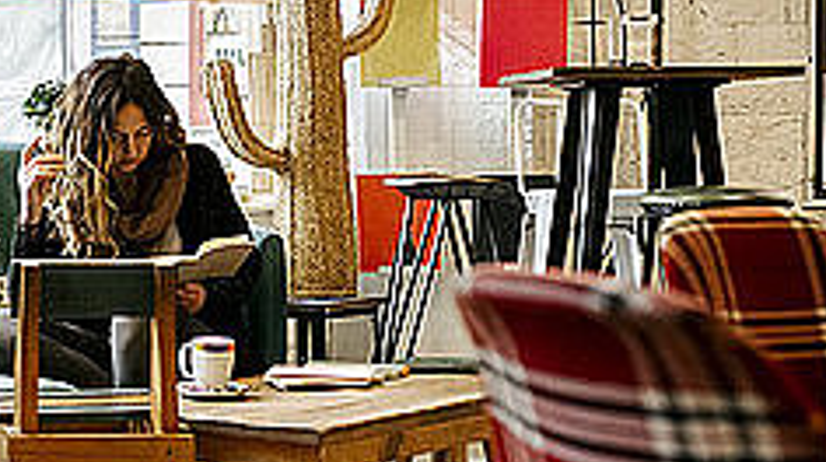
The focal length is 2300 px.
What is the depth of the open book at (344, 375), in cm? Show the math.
Opposite edges: (262, 379), (406, 374)
True size ≈ 30.8 cm
Size in the image = √((406 − 262)² + (379 − 374)²) = 144 px
Distance = focal length × true size ÷ size in the image = 2300 × 30.8 ÷ 144 = 491.9 cm
